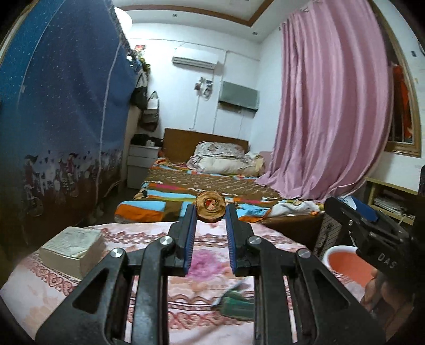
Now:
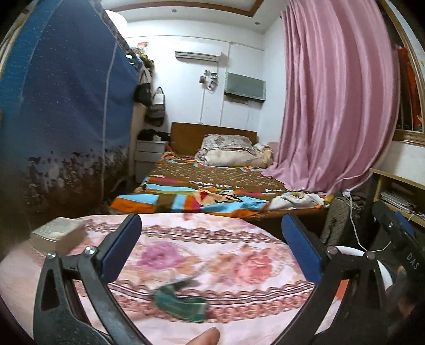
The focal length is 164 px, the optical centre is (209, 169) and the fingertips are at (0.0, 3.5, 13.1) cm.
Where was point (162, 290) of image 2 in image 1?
[230, 296]
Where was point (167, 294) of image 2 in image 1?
[235, 299]
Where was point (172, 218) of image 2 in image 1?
[199, 226]
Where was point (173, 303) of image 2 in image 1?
[242, 306]
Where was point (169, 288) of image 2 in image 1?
[235, 292]
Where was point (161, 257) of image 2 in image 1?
[201, 266]
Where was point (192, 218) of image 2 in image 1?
[219, 224]
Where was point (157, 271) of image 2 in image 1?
[206, 279]
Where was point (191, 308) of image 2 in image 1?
[253, 308]
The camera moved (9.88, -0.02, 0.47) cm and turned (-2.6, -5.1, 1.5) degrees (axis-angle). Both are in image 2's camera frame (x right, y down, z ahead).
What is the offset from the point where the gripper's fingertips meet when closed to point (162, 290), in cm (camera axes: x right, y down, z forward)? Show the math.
In image 1: (230, 296)
Lens distortion: too large to triangulate
Estimated depth ≈ 14.9 cm
Right of the camera ≈ -5.6 cm
Down from the camera ≈ 14.5 cm
Offset = (right, down, depth) − fingertips = (-5.6, 14.5, 14.9) − (0.0, 3.5, 13.1) = (-5.6, 11.0, 1.8) cm
Would closing now pinch that exact spot? no
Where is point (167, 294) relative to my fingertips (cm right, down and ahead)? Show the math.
In image 1: (235, 299)
Lens distortion: too large to triangulate
Estimated depth ≈ 14.6 cm
Right of the camera ≈ -5.0 cm
Down from the camera ≈ 14.7 cm
Offset = (right, down, depth) − fingertips = (-5.0, 14.7, 14.6) − (0.0, 3.5, 13.1) = (-5.0, 11.2, 1.5) cm
Would closing now pinch that exact spot? no
